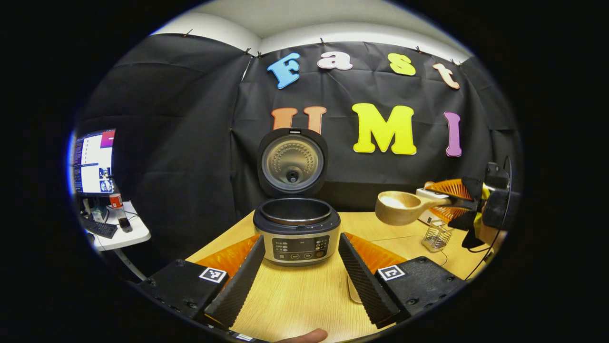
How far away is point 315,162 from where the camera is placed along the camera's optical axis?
447mm

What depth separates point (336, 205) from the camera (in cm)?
74.3

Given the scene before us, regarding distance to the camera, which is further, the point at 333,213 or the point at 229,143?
the point at 229,143

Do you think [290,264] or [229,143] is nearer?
[290,264]

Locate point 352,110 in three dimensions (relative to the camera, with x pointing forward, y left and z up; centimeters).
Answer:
(67.5, -24.4, 35.5)

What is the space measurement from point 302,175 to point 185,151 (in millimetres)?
661

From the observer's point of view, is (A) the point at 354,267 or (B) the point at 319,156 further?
(B) the point at 319,156

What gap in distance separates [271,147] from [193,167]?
0.57 meters

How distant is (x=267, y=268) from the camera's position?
277 millimetres

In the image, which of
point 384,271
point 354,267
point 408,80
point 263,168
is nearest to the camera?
point 384,271

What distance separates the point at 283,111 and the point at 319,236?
751 millimetres

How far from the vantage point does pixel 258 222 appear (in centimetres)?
28.9

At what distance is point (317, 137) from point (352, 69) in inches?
26.51

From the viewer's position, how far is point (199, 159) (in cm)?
68.0

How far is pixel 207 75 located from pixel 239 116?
431 millimetres

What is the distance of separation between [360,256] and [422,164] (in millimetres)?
745

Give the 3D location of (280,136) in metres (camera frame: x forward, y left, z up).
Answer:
(0.398, 0.064, 0.112)

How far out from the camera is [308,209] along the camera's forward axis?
42.1cm

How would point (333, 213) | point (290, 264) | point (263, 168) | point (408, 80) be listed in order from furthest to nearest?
point (408, 80)
point (263, 168)
point (333, 213)
point (290, 264)

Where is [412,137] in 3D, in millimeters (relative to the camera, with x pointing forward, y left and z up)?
(582, -535, 197)

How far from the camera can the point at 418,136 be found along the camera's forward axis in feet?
1.87

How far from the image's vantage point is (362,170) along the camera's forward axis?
2.244ft

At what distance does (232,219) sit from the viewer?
2.725 feet
